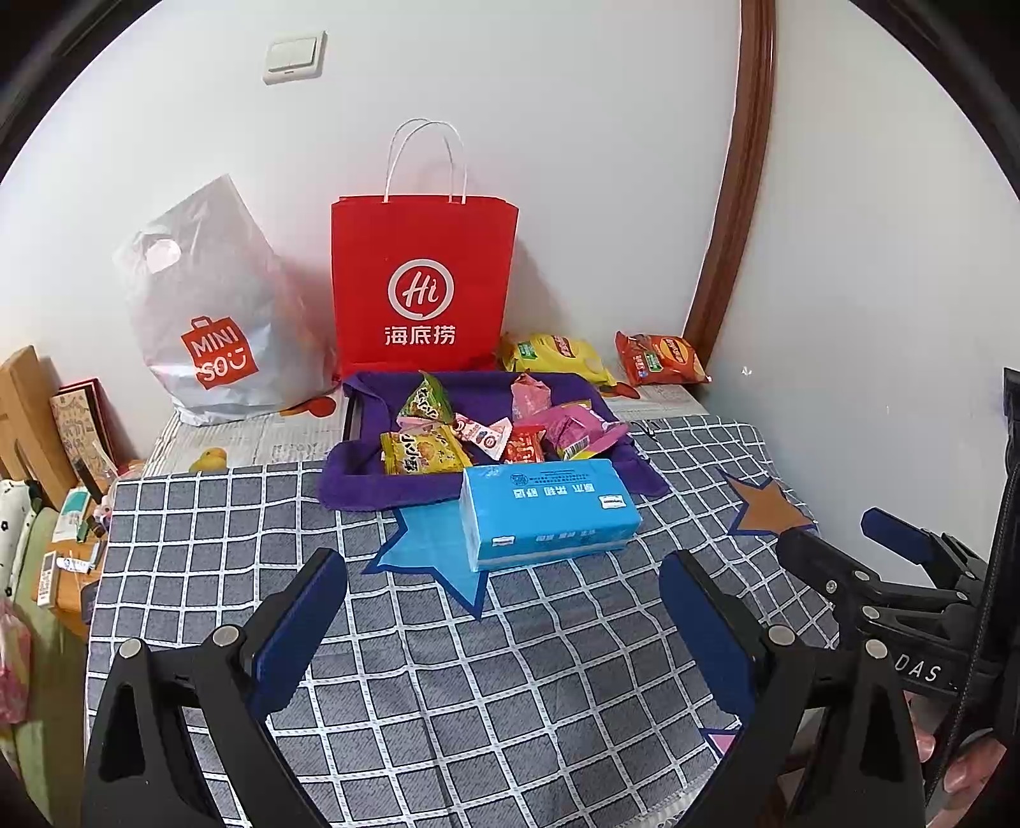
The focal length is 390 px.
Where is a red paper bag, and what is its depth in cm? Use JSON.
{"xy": [419, 265], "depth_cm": 44.1}
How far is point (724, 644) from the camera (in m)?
0.068
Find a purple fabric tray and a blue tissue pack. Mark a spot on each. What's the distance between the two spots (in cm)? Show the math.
Purple fabric tray: pixel (356, 484), depth ~ 35.8 cm
Blue tissue pack: pixel (522, 513), depth ~ 33.0 cm
Offset across the image ~ 15.9 cm
Depth offset = 35.8 - 33.0 = 2.8 cm
Distance = sqrt(offset across the image**2 + depth offset**2) = sqrt(15.9**2 + 2.8**2) = 16.1 cm
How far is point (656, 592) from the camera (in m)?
0.344
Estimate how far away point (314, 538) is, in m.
0.338
